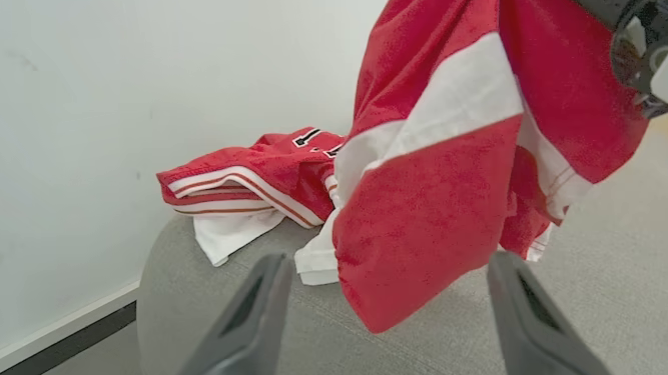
In this image, the depth of the spot at (256, 319) is roughly 91 mm.
The image puts the spot at (172, 313) at a depth of 516 mm.
Judging by eye, the spot at (276, 156) is 481 mm from the camera.
Measured from the camera, the spot at (153, 74) is 721 mm away.
In this image, the depth of the spot at (121, 338) is roughly 798 mm.
Seen from the camera, the spot at (207, 242) lies at a depth of 495 mm.
The image puts the spot at (159, 132) at a depth of 762 mm.
